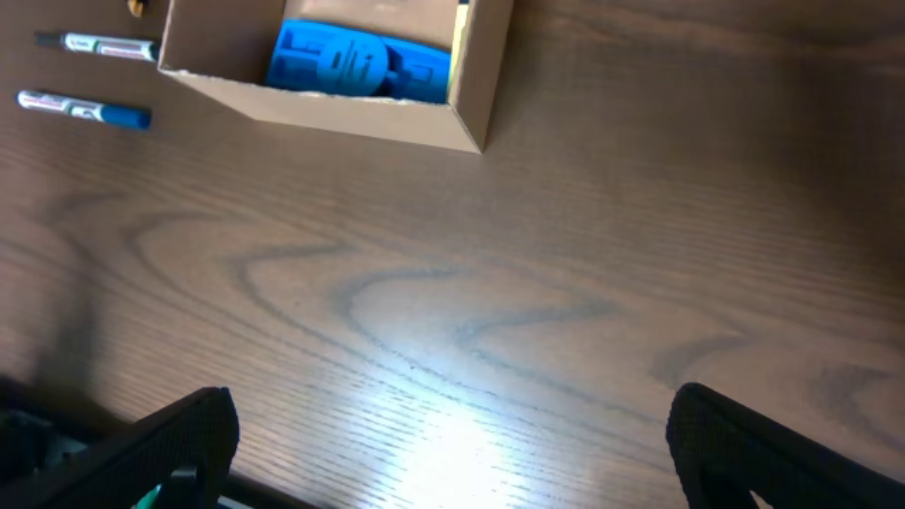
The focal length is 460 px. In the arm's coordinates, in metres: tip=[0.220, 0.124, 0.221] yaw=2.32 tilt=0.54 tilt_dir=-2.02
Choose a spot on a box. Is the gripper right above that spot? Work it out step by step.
Box: pixel (221, 33)
Going straight down, the gripper lands at: (520, 325)
Error right in the image ≈ -0.203 m
Error up in the image ≈ 0.202 m
Image right, in the arm's axes = (cos(yaw), sin(yaw)) = (cos(2.32), sin(2.32)) = (-0.681, 0.732)
Image up, in the arm's axes = (-sin(yaw), cos(yaw)) = (-0.732, -0.681)
Move = error right * image right + error up * image up = -0.203 * (-0.681, 0.732) + 0.202 * (-0.732, -0.681) = (-0.010, -0.286) m
New position = tip + move = (0.220, 0.124) + (-0.010, -0.286) = (0.210, -0.162) m
Length of the move = sqrt((-0.010)^2 + (-0.286)^2) = 0.286 m
Lined up (within 0.02 m)? 0.286 >= 0.02, so no
